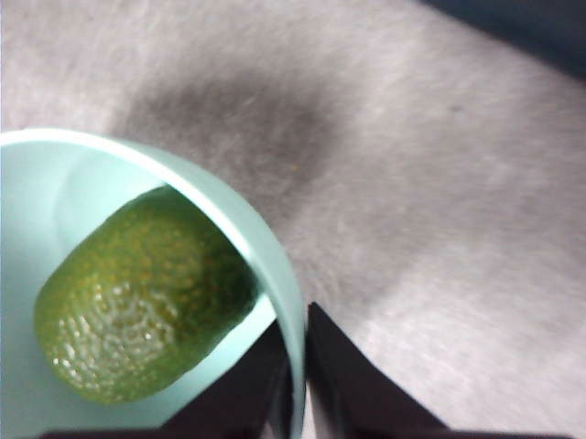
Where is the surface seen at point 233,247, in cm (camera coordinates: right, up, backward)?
(-1.8, -0.8, -11.3)

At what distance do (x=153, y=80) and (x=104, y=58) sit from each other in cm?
1.9

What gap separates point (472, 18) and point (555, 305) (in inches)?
3.87

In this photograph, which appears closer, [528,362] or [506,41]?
[506,41]

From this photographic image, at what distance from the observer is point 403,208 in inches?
5.62

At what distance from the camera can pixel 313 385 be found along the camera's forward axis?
0.10m

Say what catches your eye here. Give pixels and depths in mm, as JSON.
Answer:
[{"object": "pebbled dark green avocado", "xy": [147, 297], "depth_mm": 103}]

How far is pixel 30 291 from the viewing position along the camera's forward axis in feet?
0.44

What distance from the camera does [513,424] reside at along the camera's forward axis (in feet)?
0.51

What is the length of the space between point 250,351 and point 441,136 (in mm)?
91

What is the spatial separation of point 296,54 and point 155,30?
0.05m

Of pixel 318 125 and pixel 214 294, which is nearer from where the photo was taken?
pixel 214 294

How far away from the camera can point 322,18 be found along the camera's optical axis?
13.2 centimetres

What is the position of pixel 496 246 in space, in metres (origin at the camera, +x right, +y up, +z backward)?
(0.067, -0.010, -0.141)

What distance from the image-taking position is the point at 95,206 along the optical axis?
13.5 cm

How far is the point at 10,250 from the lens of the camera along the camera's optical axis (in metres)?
0.12

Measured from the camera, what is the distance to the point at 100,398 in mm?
110

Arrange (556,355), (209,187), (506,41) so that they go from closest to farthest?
(209,187)
(506,41)
(556,355)
